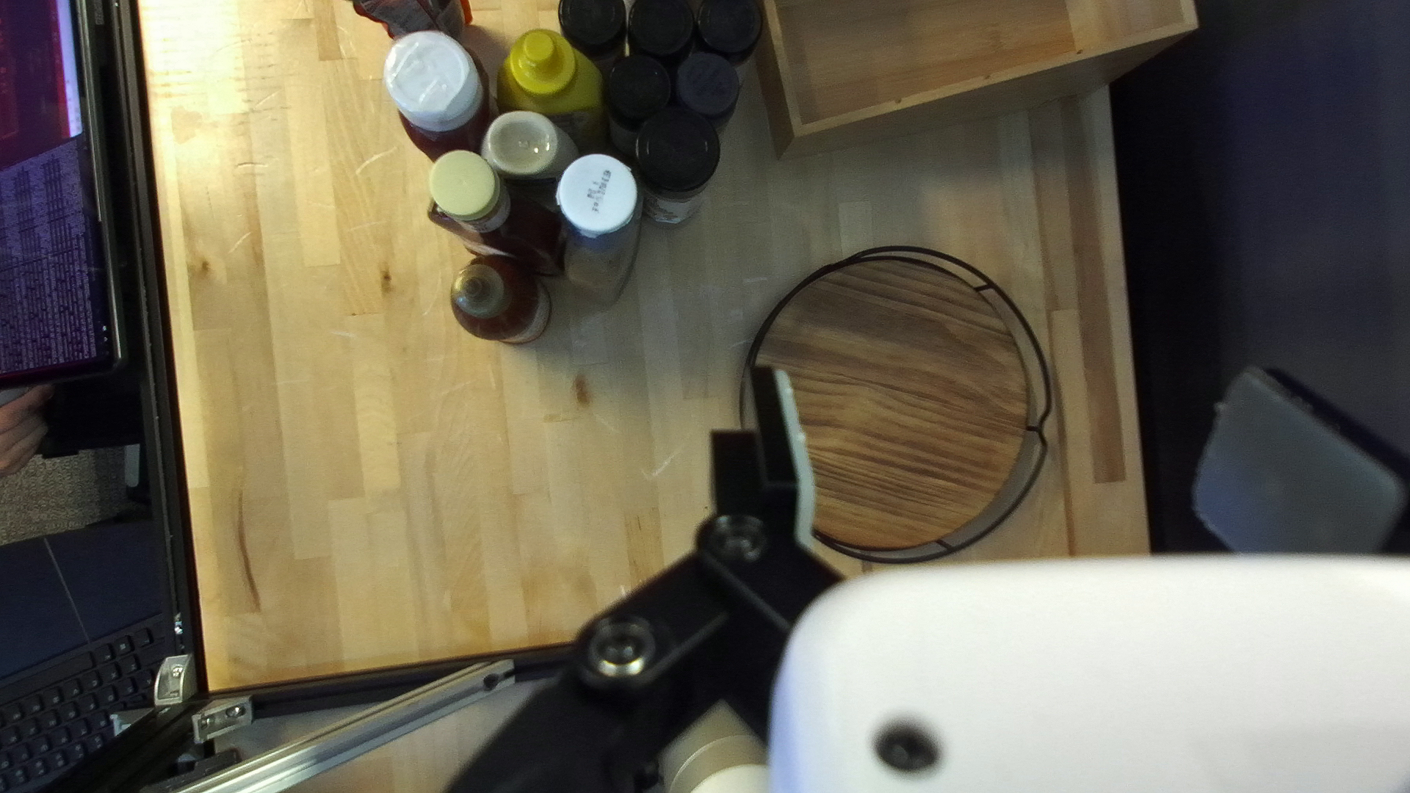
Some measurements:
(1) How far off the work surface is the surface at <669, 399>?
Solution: ~0.0 centimeters
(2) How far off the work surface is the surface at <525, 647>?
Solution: ~0.0 centimeters
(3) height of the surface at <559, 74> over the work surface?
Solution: ~13.7 centimeters
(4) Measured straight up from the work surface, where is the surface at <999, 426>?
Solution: ~2.5 centimeters
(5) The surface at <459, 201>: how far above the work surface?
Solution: ~20.5 centimeters
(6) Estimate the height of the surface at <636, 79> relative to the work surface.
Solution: ~10.8 centimeters
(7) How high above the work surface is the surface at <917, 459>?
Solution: ~2.7 centimeters
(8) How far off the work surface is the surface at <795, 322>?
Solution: ~2.3 centimeters
